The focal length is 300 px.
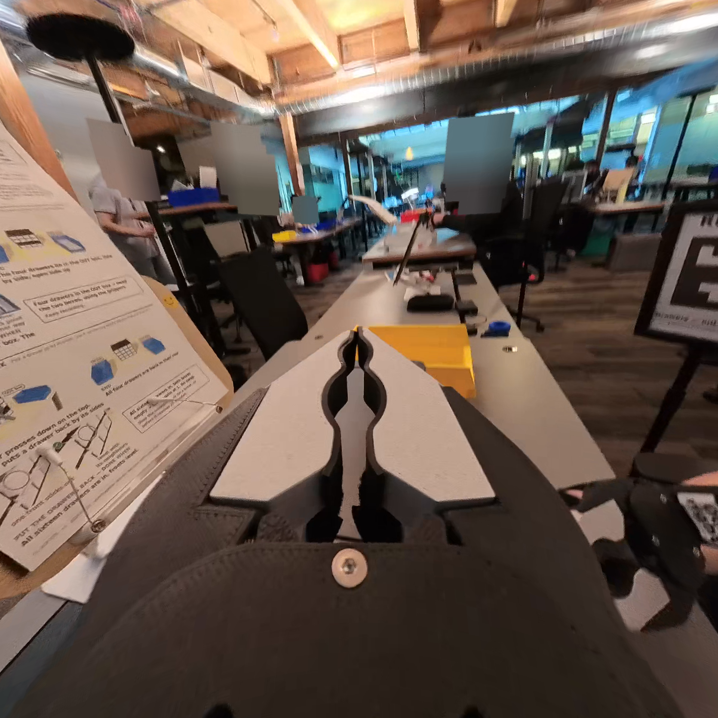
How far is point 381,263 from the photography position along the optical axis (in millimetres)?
2154

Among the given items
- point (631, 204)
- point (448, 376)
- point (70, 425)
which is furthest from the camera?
point (631, 204)

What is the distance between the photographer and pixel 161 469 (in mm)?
370

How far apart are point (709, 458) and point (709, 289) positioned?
1.083m

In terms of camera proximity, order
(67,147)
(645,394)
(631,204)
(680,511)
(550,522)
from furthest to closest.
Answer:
1. (67,147)
2. (631,204)
3. (645,394)
4. (680,511)
5. (550,522)

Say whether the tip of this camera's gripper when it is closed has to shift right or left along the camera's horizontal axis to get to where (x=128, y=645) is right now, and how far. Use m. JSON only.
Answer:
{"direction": "left", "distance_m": 0.032}

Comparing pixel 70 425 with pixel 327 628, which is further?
pixel 70 425

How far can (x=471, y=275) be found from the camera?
165.7 centimetres

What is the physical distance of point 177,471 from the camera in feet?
0.232

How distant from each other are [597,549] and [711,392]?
2072 mm

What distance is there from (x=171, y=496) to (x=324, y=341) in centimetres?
102.1

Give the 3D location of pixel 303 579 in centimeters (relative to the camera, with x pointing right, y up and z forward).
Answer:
(-0.9, -3.6, 4.9)

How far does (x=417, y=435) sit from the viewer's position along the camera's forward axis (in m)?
0.079

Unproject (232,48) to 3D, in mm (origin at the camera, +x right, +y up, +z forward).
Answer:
(-1772, 4354, 4228)

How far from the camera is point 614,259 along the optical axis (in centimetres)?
353.7

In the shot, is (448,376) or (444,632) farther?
(448,376)

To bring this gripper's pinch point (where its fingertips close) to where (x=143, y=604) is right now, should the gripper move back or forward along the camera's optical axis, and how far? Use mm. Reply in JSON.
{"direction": "back", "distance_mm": 106}

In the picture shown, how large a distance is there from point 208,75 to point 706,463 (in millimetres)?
5963

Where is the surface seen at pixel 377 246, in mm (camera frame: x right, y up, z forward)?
(156, 927, 2493)

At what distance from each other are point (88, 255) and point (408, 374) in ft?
1.566

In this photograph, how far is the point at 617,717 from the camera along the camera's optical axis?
1.44 inches

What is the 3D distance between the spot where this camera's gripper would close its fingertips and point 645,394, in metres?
2.191

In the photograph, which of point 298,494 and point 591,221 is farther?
point 591,221

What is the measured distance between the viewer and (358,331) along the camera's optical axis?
128mm

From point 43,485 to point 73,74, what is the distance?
5.658m

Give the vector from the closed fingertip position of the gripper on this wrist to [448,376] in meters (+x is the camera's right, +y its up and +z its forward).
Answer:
(0.172, -0.047, 0.427)

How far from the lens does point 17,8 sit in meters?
2.142
